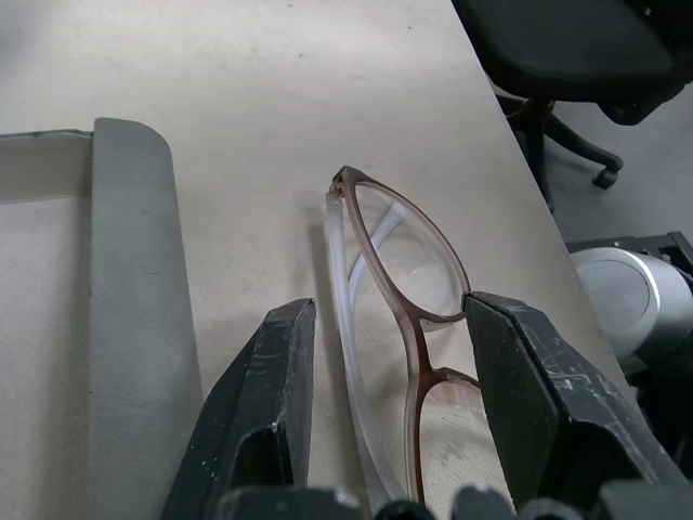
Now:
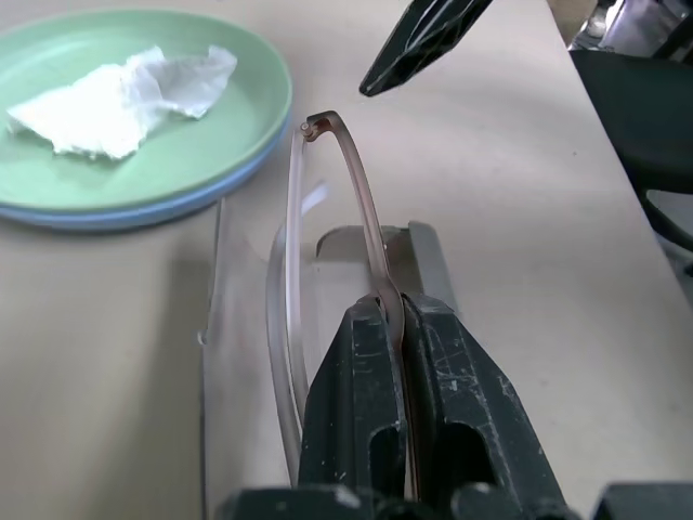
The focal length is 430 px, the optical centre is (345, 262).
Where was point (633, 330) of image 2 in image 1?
[462, 235]
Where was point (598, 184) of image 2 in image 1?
[430, 60]
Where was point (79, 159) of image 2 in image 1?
out of view
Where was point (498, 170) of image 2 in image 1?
[295, 52]
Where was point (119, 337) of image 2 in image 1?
out of view
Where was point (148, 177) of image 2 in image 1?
out of view
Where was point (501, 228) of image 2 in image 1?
[289, 123]
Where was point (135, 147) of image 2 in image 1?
out of view
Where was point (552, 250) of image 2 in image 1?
[358, 145]
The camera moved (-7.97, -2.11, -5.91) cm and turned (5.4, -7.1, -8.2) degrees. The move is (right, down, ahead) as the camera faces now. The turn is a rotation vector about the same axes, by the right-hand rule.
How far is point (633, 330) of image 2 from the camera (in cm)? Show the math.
In image 1: (462, 235)
Lens distortion: small
With the camera's turn undone = (462, 235) rotated by (-5.4, 7.1, 8.2) degrees = (521, 297)
Disparity in x = 521 - 633 = -112 px
Pixels from centre = 521 - 345 = 176 px
Depth = (focal length · move right - pixels from centre · move ahead) / disparity = (430 · (-7.97) - 176 · (-5.91)) / (-112) = (-3427.1 - (-1040.16)) / (-112) = -2386.94 / (-112) = 21.3 cm
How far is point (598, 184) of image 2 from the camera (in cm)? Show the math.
In image 1: (430, 60)
Lens distortion: small
With the camera's turn undone = (430, 60) rotated by (-5.4, 7.1, 8.2) degrees = (508, 119)
Disparity in x = 508 - 598 = -90 px
Pixels from centre = 508 - 345 = 163 px
Depth = (focal length · move right - pixels from centre · move ahead) / disparity = (430 · (-7.97) - 163 · (-5.91)) / (-90) = (-3427.1 - (-963.33)) / (-90) = -2463.77 / (-90) = 27.4 cm
